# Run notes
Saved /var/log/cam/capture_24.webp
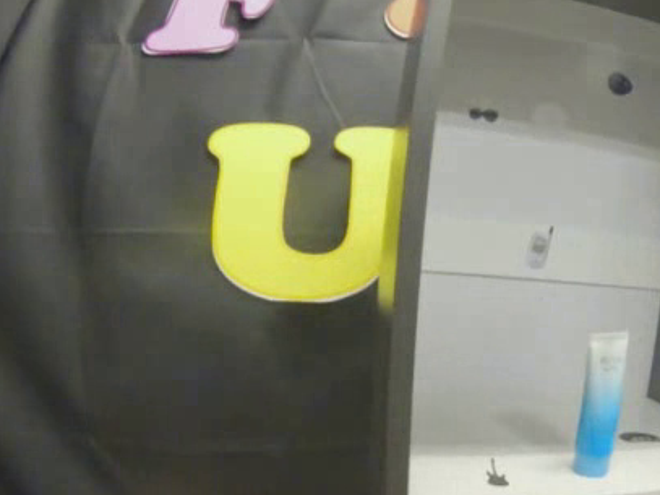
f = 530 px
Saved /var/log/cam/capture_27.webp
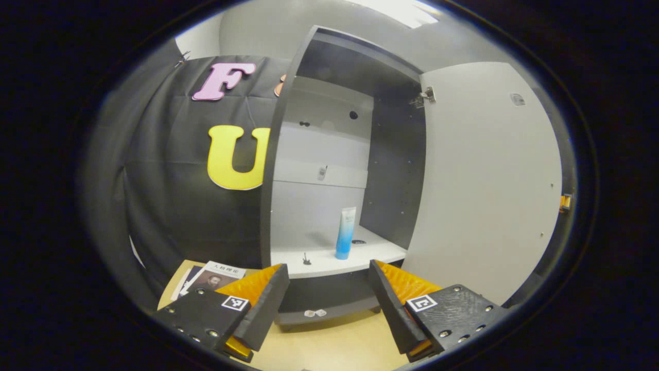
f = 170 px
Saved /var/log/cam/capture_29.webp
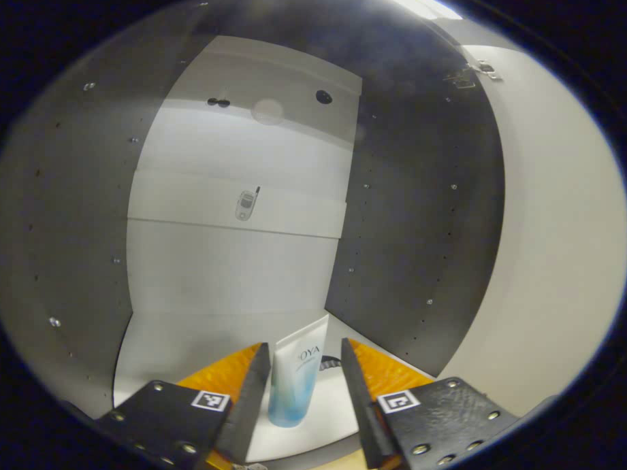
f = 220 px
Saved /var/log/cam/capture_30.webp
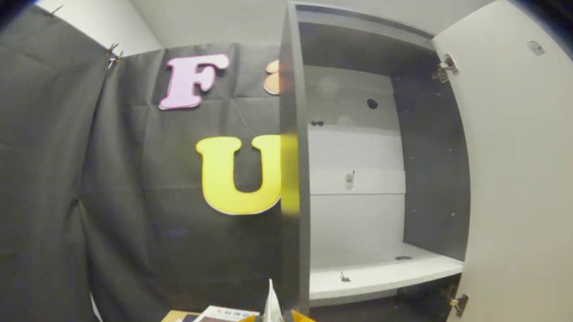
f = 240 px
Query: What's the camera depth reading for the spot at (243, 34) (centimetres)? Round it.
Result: 225 centimetres
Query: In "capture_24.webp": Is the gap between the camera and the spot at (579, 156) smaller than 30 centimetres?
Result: Nope
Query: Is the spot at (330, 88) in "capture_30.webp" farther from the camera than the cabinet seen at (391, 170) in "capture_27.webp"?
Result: Yep
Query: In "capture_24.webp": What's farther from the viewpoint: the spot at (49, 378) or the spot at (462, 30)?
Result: The spot at (49, 378)
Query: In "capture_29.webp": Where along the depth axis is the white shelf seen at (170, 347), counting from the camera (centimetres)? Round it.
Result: 20 centimetres
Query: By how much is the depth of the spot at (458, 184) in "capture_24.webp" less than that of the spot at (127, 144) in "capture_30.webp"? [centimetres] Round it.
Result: 18 centimetres
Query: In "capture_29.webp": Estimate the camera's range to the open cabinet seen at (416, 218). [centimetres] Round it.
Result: 27 centimetres
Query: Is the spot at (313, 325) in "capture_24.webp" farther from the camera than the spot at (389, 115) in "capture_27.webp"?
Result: Yep
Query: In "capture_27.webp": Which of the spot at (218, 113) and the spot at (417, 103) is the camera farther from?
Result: The spot at (218, 113)
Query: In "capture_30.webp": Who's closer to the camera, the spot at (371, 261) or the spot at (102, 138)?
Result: The spot at (371, 261)
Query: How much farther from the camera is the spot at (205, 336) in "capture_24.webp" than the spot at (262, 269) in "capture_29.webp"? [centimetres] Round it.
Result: 46 centimetres
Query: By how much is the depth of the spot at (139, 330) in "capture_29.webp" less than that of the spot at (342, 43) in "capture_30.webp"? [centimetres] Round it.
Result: 32 centimetres
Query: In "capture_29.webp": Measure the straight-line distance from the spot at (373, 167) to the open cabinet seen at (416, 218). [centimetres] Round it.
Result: 14 centimetres
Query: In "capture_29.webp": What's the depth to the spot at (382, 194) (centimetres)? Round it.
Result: 33 centimetres
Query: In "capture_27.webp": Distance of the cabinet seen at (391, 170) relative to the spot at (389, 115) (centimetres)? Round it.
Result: 23 centimetres
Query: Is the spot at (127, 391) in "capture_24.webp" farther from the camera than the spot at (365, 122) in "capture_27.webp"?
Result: Yep
